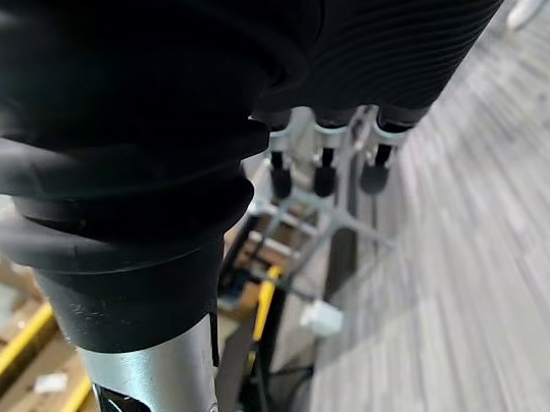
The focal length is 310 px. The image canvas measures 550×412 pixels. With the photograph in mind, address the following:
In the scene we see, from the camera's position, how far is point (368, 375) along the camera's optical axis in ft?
3.37

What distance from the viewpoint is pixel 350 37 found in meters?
0.07

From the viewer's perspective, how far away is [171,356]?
0.08 metres

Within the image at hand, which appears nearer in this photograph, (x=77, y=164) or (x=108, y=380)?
(x=77, y=164)

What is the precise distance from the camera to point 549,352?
0.58 metres

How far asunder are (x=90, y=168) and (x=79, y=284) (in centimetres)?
2.8

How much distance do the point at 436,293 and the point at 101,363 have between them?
104.9 centimetres

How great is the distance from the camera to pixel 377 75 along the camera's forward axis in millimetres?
80

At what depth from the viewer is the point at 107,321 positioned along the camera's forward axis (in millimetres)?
70

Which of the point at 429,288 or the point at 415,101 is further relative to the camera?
the point at 429,288

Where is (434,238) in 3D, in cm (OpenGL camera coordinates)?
(56.4, -11.4, -107.1)

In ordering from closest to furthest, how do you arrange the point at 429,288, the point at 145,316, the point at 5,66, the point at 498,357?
the point at 5,66, the point at 145,316, the point at 498,357, the point at 429,288

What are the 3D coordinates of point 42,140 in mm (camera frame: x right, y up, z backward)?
(-36, 10, -50)

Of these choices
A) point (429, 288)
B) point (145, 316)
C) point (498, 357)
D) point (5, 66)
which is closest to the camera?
point (5, 66)

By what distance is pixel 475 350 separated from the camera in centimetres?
73.8

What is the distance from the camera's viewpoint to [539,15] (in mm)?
1130

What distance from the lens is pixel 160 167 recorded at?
2.23 inches

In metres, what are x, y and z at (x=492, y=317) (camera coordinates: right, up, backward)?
(0.542, -0.279, -0.739)

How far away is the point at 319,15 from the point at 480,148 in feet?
4.15

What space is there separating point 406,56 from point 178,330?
0.290 feet

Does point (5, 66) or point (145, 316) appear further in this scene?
point (145, 316)

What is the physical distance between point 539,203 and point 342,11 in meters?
0.98

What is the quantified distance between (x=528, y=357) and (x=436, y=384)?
25.1 cm
